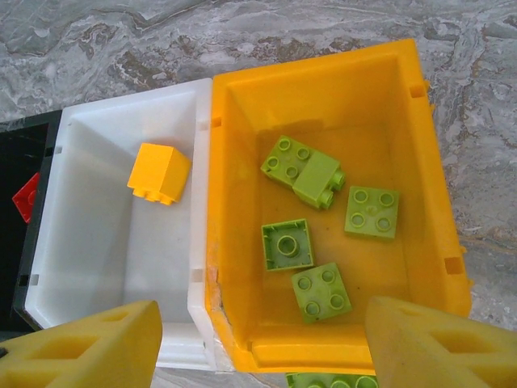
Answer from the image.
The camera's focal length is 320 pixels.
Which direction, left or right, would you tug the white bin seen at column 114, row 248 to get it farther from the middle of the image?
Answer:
left
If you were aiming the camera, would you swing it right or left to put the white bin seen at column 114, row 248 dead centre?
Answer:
left
